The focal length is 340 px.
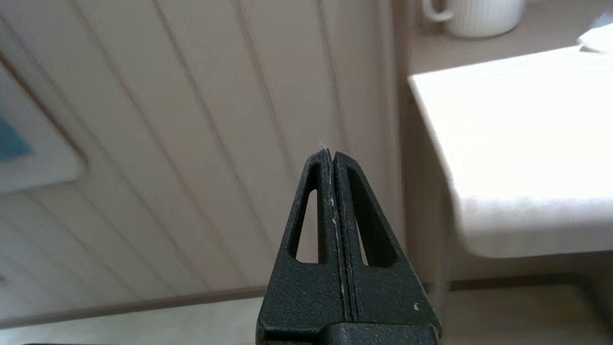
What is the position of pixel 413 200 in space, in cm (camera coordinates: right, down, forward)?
(17.4, 4.5, 54.6)

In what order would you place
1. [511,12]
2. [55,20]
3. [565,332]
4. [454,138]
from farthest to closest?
[565,332]
[55,20]
[511,12]
[454,138]

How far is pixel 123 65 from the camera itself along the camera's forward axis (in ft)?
1.809

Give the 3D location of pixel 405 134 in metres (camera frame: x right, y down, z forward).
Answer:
(0.135, -0.052, 0.461)

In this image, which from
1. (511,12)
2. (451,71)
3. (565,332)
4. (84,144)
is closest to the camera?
(451,71)

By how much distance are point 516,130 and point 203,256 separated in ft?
2.759

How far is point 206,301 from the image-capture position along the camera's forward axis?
3.518 ft

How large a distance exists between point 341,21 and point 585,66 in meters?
0.308

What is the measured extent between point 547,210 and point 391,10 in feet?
0.814

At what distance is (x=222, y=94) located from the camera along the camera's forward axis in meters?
0.588

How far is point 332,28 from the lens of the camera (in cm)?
50.9

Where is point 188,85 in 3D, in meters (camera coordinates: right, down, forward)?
(-0.204, -0.149, 0.577)

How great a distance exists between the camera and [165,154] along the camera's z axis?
68.1cm

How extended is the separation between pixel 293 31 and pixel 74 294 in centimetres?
113.3

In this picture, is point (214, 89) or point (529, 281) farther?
point (529, 281)

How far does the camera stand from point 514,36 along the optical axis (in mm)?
422

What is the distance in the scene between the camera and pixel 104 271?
0.997 m

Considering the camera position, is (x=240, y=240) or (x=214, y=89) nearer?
(x=214, y=89)

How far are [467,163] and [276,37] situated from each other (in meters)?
0.359

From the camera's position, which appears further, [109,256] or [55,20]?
[109,256]

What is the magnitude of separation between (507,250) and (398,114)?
0.218 m

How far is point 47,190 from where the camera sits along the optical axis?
2.464 feet

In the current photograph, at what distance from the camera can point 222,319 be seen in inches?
39.45
